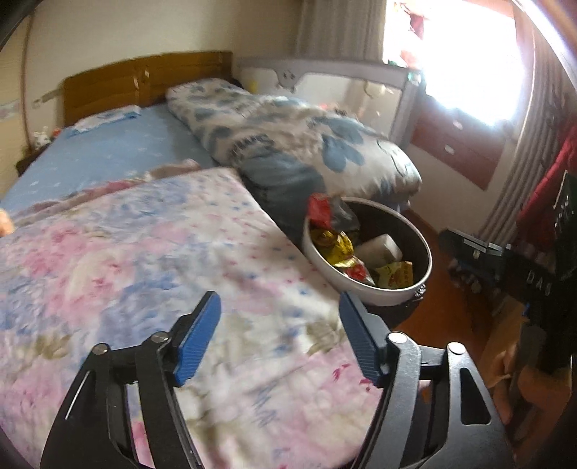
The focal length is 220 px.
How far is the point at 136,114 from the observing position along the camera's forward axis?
1306mm

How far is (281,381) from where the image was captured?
15.9cm

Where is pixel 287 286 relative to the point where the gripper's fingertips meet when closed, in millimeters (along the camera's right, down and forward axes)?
(11, 19, 107)

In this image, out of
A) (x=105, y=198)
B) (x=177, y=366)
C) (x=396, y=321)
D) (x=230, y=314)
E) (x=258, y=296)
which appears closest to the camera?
(x=177, y=366)

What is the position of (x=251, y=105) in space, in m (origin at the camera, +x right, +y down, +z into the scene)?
(-0.134, -0.687, 1.016)

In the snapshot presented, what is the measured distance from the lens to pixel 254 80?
1.575 metres

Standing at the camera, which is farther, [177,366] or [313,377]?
[313,377]

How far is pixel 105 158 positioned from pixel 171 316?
0.884 m

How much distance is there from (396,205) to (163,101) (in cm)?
214.6

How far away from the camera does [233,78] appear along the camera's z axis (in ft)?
5.990

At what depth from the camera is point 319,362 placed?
17.4 cm

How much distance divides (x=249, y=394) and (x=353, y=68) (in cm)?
118.3

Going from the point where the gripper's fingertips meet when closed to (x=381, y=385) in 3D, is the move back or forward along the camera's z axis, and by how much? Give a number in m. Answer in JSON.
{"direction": "back", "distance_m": 0.073}

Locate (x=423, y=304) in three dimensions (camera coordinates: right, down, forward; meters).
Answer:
(0.774, 0.358, 0.960)

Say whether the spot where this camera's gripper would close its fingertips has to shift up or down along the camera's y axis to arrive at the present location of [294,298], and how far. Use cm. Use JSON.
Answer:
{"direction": "down", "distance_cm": 2.9}

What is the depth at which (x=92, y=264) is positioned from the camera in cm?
21.9

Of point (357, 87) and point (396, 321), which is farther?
point (357, 87)

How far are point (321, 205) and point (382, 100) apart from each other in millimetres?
805

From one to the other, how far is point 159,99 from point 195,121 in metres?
1.289

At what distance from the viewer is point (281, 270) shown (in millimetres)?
257

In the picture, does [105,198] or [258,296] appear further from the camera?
[105,198]

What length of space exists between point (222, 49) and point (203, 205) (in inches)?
89.22

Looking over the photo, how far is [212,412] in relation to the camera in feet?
0.427

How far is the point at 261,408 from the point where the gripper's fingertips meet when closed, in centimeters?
10.3

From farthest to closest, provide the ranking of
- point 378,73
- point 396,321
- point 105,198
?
point 378,73, point 105,198, point 396,321

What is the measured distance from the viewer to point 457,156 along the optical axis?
103.8cm

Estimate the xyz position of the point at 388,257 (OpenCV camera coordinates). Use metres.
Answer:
(0.172, 0.031, 0.315)
